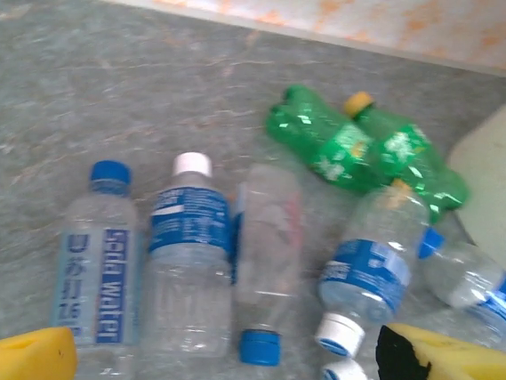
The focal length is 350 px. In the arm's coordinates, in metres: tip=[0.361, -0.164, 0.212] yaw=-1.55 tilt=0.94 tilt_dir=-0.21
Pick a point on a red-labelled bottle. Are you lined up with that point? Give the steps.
Red-labelled bottle: at (266, 254)
Going straight down, the gripper lands at: (149, 370)
Gap right in the picture ≈ 0.077 m
Gap up in the picture ≈ 0.081 m
Picture right, in the arm's axes = (cos(yaw), sin(yaw)) = (cos(-1.55), sin(-1.55)) = (0.021, -1.000)
Picture up, in the arm's axes = (-sin(yaw), cos(yaw)) = (1.000, 0.021)
Move = gap right × picture right + gap up × picture up = 0.077 × (0.021, -1.000) + 0.081 × (1.000, 0.021) = (0.083, -0.075) m
Goal = tip + move = (0.361, -0.164) + (0.083, -0.075) = (0.444, -0.239) m
Length of the move = √(0.083² + (-0.075)²) = 0.112 m
Lined up (within 0.02 m)? 0.112 ≥ 0.02, so no
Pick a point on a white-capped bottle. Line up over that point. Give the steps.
White-capped bottle: at (190, 254)
Going straight down, the gripper lands at: (149, 370)
Gap right in the picture ≈ 0.017 m
Gap up in the picture ≈ 0.073 m
Picture right, in the arm's axes = (cos(yaw), sin(yaw)) = (cos(-1.55), sin(-1.55)) = (0.021, -1.000)
Picture up, in the arm's axes = (-sin(yaw), cos(yaw)) = (1.000, 0.021)
Move = gap right × picture right + gap up × picture up = 0.017 × (0.021, -1.000) + 0.073 × (1.000, 0.021) = (0.073, -0.015) m
Goal = tip + move = (0.361, -0.164) + (0.073, -0.015) = (0.434, -0.179) m
Length of the move = √(0.073² + (-0.015)²) = 0.075 m
Lined up before the move (within 0.02 m)? 0.075 ≥ 0.02, so no
